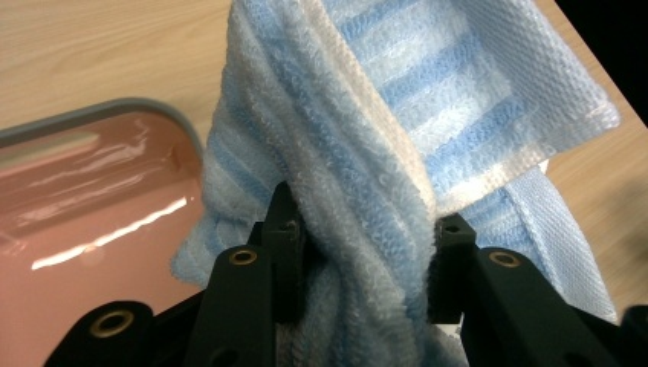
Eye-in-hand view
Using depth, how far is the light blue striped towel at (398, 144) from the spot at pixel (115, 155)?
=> From the light blue striped towel at (398, 144) to the spot at pixel (115, 155) it is 23.3 centimetres.
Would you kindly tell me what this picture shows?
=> The picture shows a black gripper grasping a light blue and white striped towel over a wooden-looking surface, beside a shiny pink tray-like object with a grey edge.
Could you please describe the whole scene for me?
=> A black two-fingered gripper is holding a bunched-up towel with blue and white stripes above a light wood-grain surface. To the left is a glossy pink tray-like object with a grey rim, reflecting some light. The top right corner of the view is dark.
